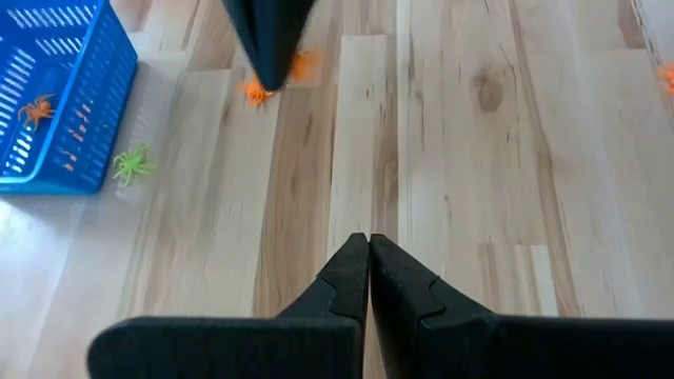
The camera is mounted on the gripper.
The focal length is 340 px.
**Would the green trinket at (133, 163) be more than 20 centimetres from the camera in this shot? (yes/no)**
yes

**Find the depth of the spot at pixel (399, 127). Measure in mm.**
Roughly 240 millimetres.

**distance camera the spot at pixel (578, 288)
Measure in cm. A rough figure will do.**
Its depth is about 19 centimetres.

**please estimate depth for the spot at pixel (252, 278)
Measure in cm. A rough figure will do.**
The camera is 21 centimetres from the spot at pixel (252, 278).

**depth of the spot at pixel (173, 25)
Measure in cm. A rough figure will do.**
Estimated at 30 centimetres.

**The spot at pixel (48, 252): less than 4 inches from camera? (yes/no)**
no

